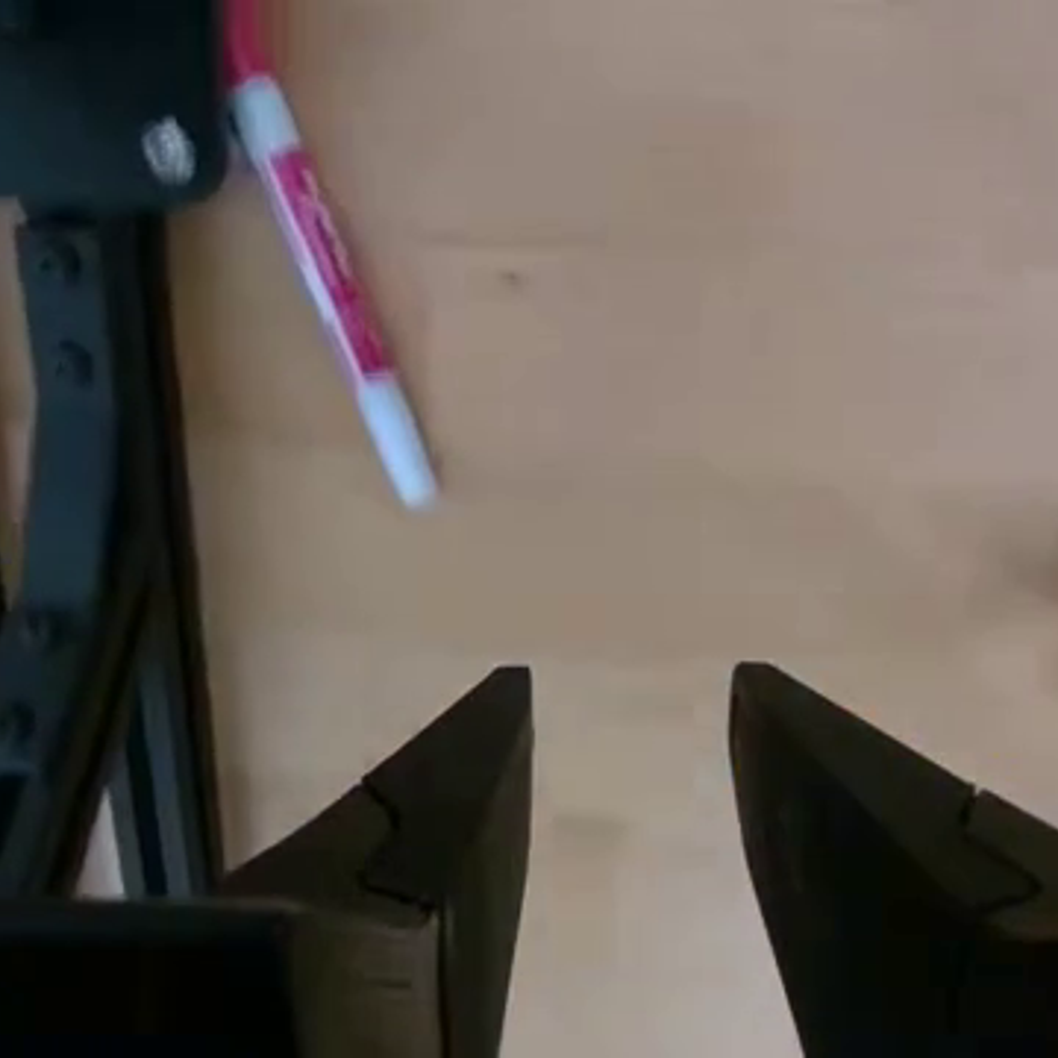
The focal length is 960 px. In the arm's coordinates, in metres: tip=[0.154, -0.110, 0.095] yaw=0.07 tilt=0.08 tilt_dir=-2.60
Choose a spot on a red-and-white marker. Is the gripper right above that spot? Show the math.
Red-and-white marker: at (324, 271)
Where the gripper would land: (597, 422)
Gap right in the picture ~ -0.060 m
Gap up in the picture ~ 0.035 m
Picture right, in the arm's axes = (cos(yaw), sin(yaw)) = (cos(0.07), sin(0.07)) = (0.998, 0.070)
Picture up, in the arm's axes = (-sin(yaw), cos(yaw)) = (-0.070, 0.998)
Move = gap right * picture right + gap up * picture up = -0.060 * (0.998, 0.070) + 0.035 * (-0.070, 0.998) = (-0.062, 0.031) m
Goal = tip + move = (0.154, -0.110) + (-0.062, 0.031) = (0.092, -0.079) m
Length of the move = sqrt((-0.062)**2 + 0.031**2) = 0.069 m
Lined up (within 0.02 m)? 0.069 >= 0.02, so no
